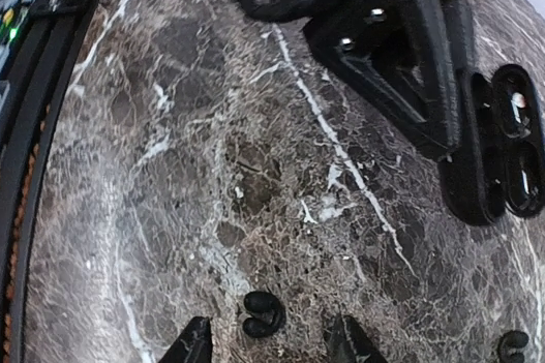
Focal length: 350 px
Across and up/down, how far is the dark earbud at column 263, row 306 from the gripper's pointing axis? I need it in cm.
left by 0.4 / down by 6.2
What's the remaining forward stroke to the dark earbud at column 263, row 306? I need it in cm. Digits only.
6.2
